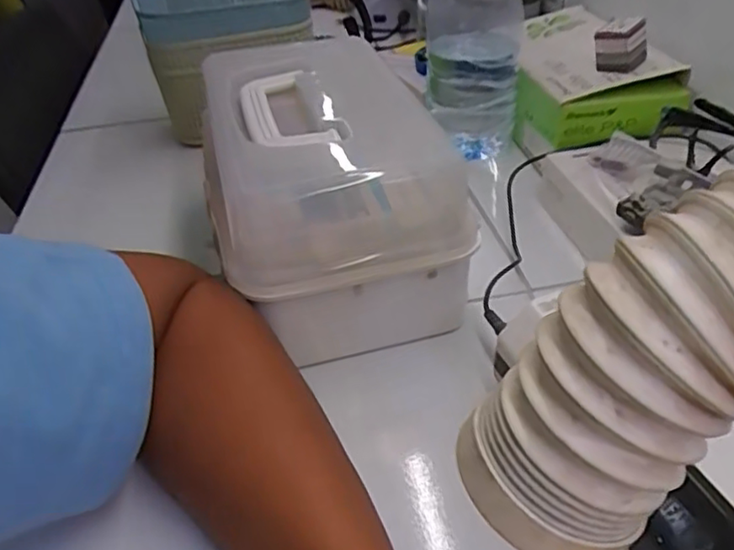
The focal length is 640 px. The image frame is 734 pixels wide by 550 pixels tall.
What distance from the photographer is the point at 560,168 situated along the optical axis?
1.736 feet

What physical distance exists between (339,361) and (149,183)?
0.455 m

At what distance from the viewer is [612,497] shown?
0.177m

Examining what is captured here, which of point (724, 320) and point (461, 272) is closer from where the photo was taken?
point (724, 320)

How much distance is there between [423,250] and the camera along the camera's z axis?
378 millimetres

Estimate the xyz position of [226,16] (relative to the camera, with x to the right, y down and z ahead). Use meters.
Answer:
(-0.134, -0.247, 0.612)

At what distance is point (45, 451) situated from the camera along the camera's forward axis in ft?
0.830

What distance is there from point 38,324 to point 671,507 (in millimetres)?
265

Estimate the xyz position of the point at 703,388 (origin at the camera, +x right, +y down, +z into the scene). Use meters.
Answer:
(0.084, 0.028, 0.157)

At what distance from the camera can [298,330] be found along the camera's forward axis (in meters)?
0.385

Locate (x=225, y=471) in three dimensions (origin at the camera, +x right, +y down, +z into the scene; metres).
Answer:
(-0.063, 0.088, 0.287)

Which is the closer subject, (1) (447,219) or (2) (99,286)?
(2) (99,286)

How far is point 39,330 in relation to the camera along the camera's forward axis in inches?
10.21

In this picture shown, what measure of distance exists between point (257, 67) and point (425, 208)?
213mm

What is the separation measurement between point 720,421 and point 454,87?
1.609 feet

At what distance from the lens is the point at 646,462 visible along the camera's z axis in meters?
0.172

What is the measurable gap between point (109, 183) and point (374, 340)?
1.724 feet

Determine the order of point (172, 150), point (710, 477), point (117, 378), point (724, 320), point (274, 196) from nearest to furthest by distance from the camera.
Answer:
1. point (724, 320)
2. point (710, 477)
3. point (117, 378)
4. point (274, 196)
5. point (172, 150)

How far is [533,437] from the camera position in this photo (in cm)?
18.5

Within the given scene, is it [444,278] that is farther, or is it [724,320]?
[444,278]

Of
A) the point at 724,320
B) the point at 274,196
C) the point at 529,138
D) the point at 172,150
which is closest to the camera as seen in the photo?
the point at 724,320

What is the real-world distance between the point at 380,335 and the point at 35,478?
214 mm

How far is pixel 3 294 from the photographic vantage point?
24.9 centimetres
